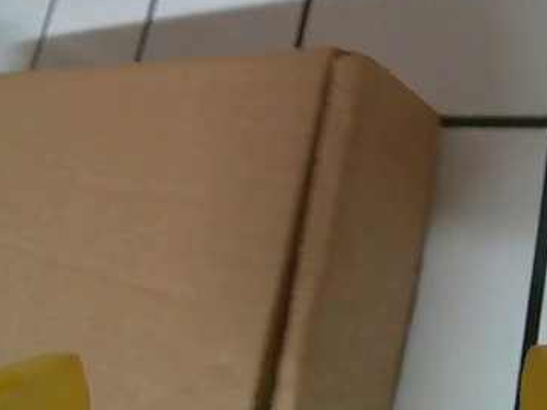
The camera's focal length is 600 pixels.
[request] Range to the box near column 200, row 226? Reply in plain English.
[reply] It's 161mm away.
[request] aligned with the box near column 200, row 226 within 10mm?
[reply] no
